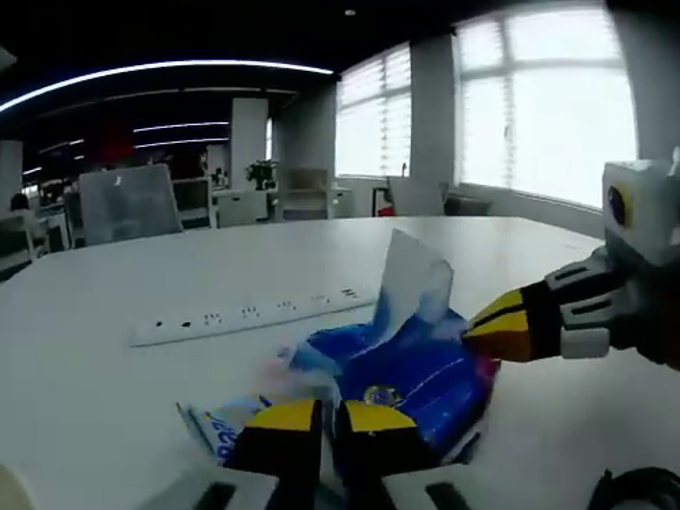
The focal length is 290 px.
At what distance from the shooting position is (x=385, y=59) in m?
3.261

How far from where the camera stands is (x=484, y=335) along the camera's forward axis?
0.517 ft

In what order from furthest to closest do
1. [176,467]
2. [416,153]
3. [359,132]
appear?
[359,132] → [416,153] → [176,467]

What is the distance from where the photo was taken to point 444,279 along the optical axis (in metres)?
0.152

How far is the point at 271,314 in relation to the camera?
11.90 inches

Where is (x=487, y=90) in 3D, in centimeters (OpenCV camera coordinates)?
(134.6, -152.1, 207.4)

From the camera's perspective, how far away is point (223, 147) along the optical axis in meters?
5.476

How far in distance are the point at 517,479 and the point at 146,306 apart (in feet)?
1.305

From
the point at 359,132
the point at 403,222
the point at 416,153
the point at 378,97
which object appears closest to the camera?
the point at 403,222

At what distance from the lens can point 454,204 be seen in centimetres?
207.1

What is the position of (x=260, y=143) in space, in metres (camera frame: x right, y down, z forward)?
(-1.687, -2.387, 5.672)

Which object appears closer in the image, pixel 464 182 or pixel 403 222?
pixel 403 222

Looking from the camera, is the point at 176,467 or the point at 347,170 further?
the point at 347,170

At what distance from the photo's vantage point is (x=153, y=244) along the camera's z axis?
1.968ft

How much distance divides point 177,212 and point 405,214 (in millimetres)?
1176

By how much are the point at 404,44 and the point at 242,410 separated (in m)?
4.025

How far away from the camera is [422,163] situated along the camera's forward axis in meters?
2.944

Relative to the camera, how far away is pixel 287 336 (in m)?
0.263

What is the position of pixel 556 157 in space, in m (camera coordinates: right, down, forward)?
(1.634, -0.759, 1.628)

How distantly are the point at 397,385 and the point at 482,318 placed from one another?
0.083 m

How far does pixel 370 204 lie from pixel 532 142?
218.2cm

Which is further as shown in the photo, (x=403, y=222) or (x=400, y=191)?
(x=400, y=191)

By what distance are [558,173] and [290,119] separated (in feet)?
17.745
